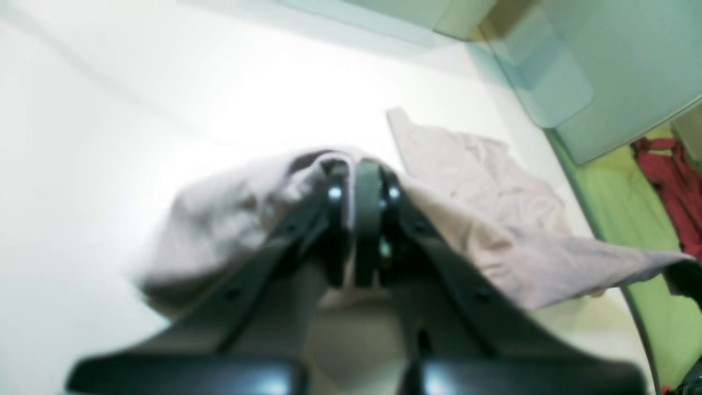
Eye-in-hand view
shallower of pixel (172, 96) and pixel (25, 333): pixel (25, 333)
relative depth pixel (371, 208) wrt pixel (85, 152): -188 mm
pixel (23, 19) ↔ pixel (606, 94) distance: 889 mm
